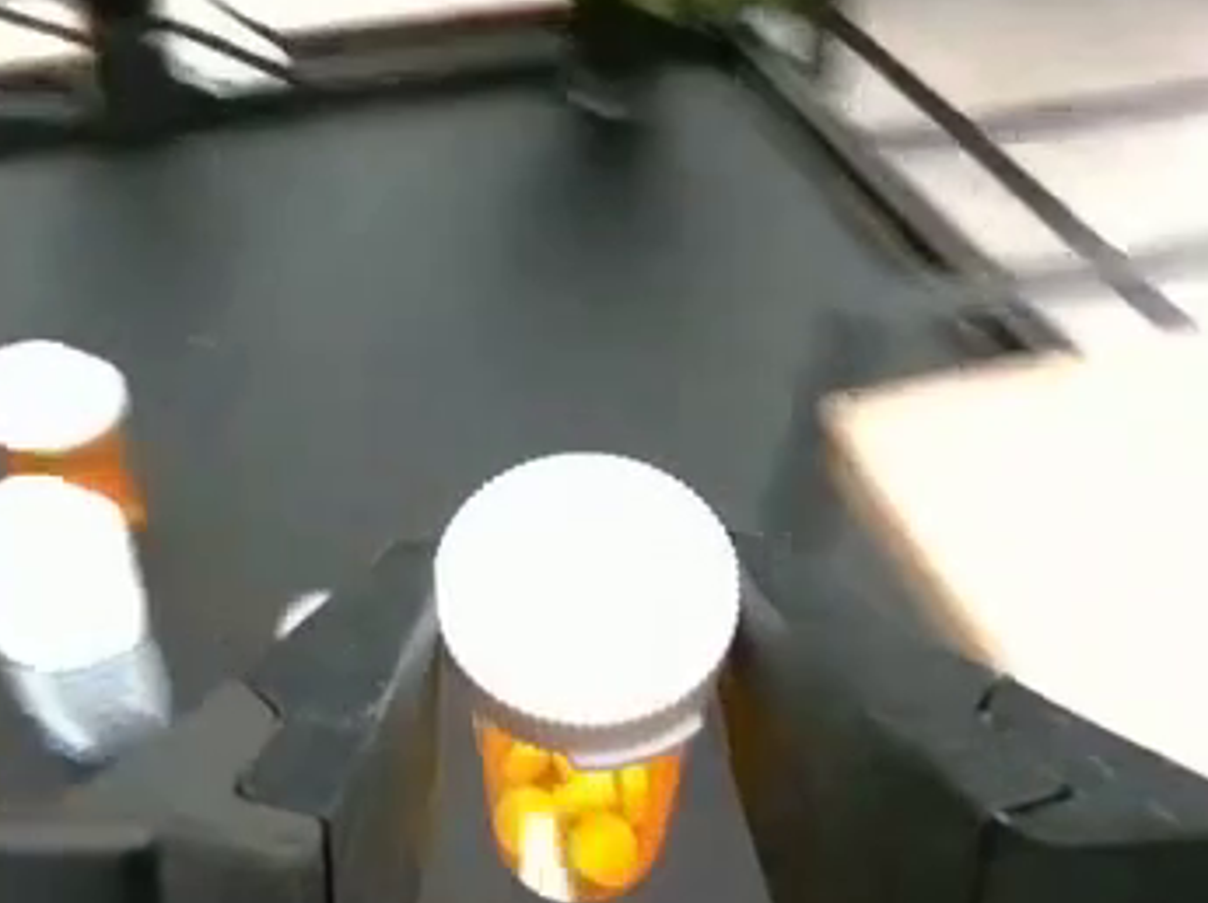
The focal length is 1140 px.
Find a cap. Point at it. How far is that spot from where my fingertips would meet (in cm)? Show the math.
Where the fingertips would meet: at (570, 577), depth ≈ 10.9 cm
Cap: at (582, 568), depth ≈ 9.4 cm
Forward = object depth - fingertip depth = 9.4 - 10.9 = -1.5 cm
Right of the fingertips ≈ 0.0 cm
Down from the fingertips ≈ -0.3 cm
Straight-line distance = √(forward² + right² + down²) = √((-1.5)² + 0.0² + (-0.3)²) = 1.5 cm
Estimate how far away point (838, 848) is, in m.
0.075
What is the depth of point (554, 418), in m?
0.478
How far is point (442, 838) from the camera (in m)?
0.348
